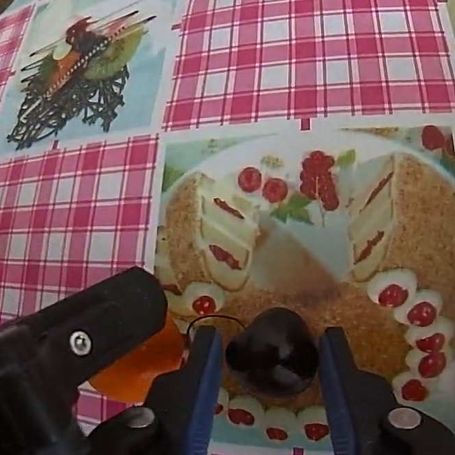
Jaw opening for the dark cherry @ (x=274, y=354)?
(A) 0.010 m (B) 0.016 m (C) 0.026 m (D) 0.043 m

C

